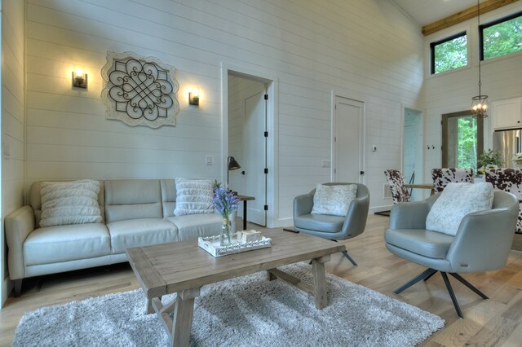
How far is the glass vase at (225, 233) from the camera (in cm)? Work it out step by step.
Edges: (225, 218), (225, 245)
Real size ≈ 19.4 cm
Size in the image = 245 − 218 = 27 px
Focal length ≈ 270 px
Depth = focal length × real size ÷ size in the image = 270 × 19.4 ÷ 27 = 194.0 cm
